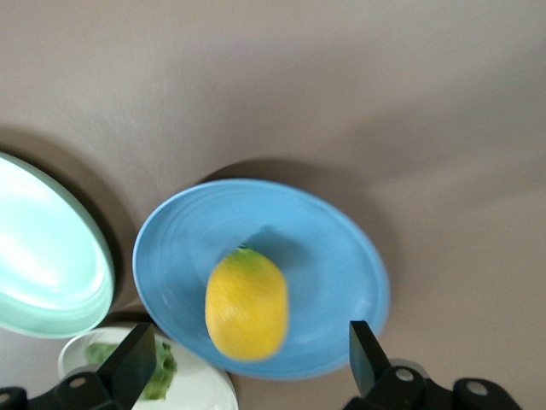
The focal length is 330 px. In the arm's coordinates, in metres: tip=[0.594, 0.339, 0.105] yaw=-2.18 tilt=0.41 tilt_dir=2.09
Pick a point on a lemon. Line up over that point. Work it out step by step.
Lemon: at (245, 304)
Going straight down, the gripper lands at: (283, 223)
Offset right in the image ~ -0.020 m
Offset up in the image ~ -0.041 m
Image right, in the arm's axes = (cos(yaw), sin(yaw)) = (cos(-2.18), sin(-2.18)) = (-0.572, -0.820)
Image up, in the arm's axes = (-sin(yaw), cos(yaw)) = (0.820, -0.572)
Move = offset right * image right + offset up * image up = -0.020 * (-0.572, -0.820) + (-0.041) * (0.820, -0.572) = (-0.022, 0.040) m
Target = tip + move = (0.594, 0.339) + (-0.022, 0.040) = (0.572, 0.379) m
Distance to move = sqrt((-0.022)**2 + 0.040**2) = 0.046 m
Lined up before moving (within 0.02 m)? 0.046 >= 0.02, so no
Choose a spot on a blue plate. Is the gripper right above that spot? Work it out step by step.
Blue plate: at (324, 256)
Going straight down, the gripper lands at: (283, 223)
Offset right in the image ~ 0.032 m
Offset up in the image ~ -0.027 m
Image right, in the arm's axes = (cos(yaw), sin(yaw)) = (cos(-2.18), sin(-2.18)) = (-0.572, -0.820)
Image up, in the arm's axes = (-sin(yaw), cos(yaw)) = (0.820, -0.572)
Move = offset right * image right + offset up * image up = 0.032 * (-0.572, -0.820) + (-0.027) * (0.820, -0.572) = (-0.040, -0.011) m
Target = tip + move = (0.594, 0.339) + (-0.040, -0.011) = (0.554, 0.328) m
Distance to move = sqrt((-0.040)**2 + (-0.011)**2) = 0.041 m
Lined up (within 0.02 m)? 0.041 >= 0.02, so no
